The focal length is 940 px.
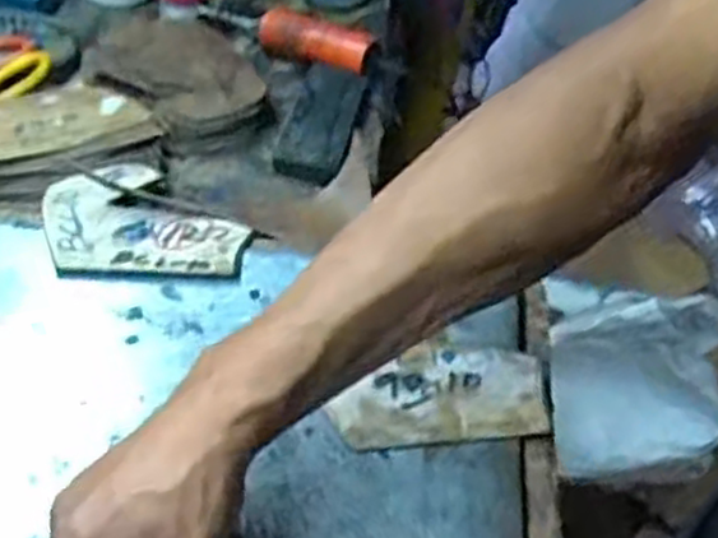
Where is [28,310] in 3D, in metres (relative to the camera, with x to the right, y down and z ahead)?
(-0.205, 0.026, 0.566)

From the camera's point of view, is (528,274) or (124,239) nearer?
(528,274)

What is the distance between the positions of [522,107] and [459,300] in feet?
0.295

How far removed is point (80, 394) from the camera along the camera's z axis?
52.3cm

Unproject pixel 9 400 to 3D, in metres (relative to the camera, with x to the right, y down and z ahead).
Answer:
(-0.198, 0.075, 0.518)

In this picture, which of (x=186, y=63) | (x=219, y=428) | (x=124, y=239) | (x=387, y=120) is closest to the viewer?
(x=219, y=428)

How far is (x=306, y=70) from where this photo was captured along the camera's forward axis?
85.8 centimetres

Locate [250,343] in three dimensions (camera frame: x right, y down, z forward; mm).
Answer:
(-48, 33, 417)

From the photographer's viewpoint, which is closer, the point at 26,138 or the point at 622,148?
the point at 622,148

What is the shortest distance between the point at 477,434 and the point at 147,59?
426 millimetres

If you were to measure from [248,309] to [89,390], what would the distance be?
0.112 metres

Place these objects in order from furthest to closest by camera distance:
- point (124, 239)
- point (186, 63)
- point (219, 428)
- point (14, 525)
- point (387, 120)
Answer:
point (387, 120)
point (186, 63)
point (124, 239)
point (14, 525)
point (219, 428)

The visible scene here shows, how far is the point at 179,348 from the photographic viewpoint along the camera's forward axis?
1.828ft

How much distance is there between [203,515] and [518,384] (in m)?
0.226

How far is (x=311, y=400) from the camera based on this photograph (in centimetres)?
42.5

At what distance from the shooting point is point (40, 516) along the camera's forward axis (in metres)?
0.470

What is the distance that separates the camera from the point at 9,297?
57.6 cm

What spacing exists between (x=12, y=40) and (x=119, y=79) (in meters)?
0.112

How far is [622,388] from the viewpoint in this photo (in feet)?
3.904

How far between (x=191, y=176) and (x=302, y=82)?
181 millimetres

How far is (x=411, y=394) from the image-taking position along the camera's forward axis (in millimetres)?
545

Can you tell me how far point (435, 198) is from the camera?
42.1 centimetres

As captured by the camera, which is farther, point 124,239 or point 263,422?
point 124,239
